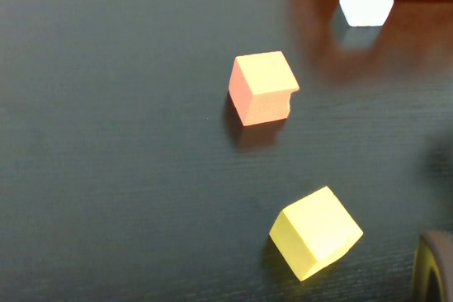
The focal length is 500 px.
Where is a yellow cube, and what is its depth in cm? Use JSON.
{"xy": [314, 230], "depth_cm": 29.3}
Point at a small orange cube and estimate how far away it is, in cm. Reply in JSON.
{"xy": [262, 83], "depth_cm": 35.3}
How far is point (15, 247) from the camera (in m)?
0.29
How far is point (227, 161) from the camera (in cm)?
35.3
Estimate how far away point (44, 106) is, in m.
0.35
